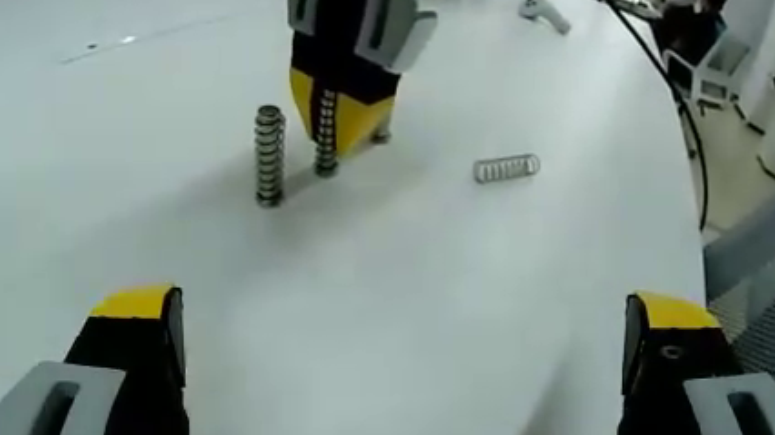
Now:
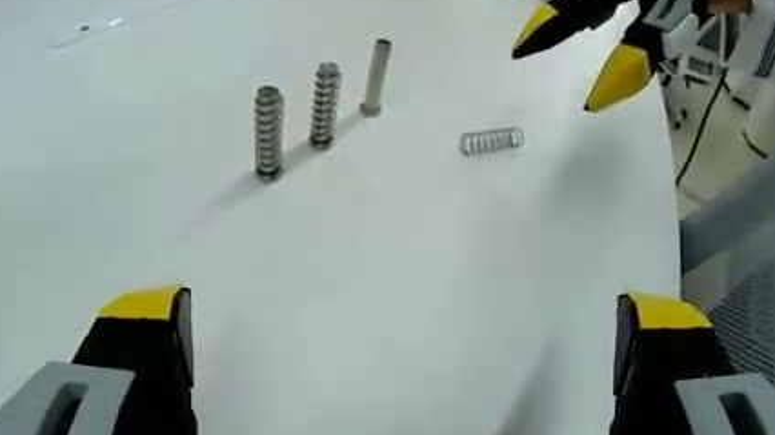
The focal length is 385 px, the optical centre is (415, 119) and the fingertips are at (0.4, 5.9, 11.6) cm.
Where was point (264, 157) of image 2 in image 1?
[265, 181]
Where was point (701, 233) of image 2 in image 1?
[725, 259]
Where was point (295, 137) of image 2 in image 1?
[299, 163]
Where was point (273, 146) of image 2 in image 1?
[274, 169]
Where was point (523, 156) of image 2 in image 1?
[539, 182]
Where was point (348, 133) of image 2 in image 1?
[355, 160]
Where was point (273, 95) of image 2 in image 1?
[275, 115]
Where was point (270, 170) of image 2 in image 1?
[270, 194]
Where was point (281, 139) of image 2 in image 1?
[282, 162]
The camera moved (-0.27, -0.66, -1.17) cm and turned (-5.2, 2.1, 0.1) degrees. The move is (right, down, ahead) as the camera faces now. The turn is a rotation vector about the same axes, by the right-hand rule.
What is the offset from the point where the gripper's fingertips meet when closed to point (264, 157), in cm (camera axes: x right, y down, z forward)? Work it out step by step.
Match in image 1: (265, 181)
Lens distortion: small
With the camera's turn undone = (265, 181) rotated by (5.2, -2.1, -0.1) degrees = (250, 147)
Shift in x = 250 - 264 = -14 px
Pixels from centre = 250 - 415 = -165 px
Depth = (focal length * move right - pixels from centre * move ahead) / shift = (385 * (-0.27) - (-165) * (-1.17)) / (-14) = (-103.95 - 193.05) / (-14) = -297 / (-14) = 21.2 cm
Right of the camera ≈ -8.8 cm
Down from the camera ≈ 2.2 cm
Offset = (right, down, depth) - fingertips = (-8.8, 2.2, 21.2) - (0.4, 5.9, 11.6) = (-9.2, -3.7, 9.6) cm
Is that point where the fingertips would close? no
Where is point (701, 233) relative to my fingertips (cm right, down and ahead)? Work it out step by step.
Match in image 1: (725, 259)
Lens distortion: too large to triangulate
Depth ≈ 24.4 cm
Right of the camera ≈ 23.7 cm
Down from the camera ≈ 9.4 cm
Offset = (right, down, depth) - fingertips = (23.7, 9.4, 24.4) - (0.4, 5.9, 11.6) = (23.3, 3.5, 12.8) cm
Is that point where the fingertips would close? no
